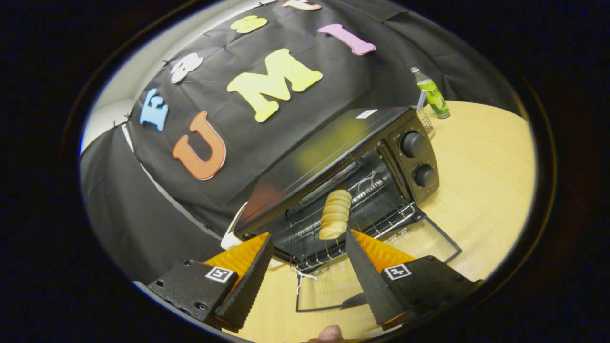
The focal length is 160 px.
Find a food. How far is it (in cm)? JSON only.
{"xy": [335, 215], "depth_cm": 23.4}
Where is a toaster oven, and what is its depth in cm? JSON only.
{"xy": [343, 157], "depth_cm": 16.9}
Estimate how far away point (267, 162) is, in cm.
63.8
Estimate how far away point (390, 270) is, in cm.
6.3
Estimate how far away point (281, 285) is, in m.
0.273
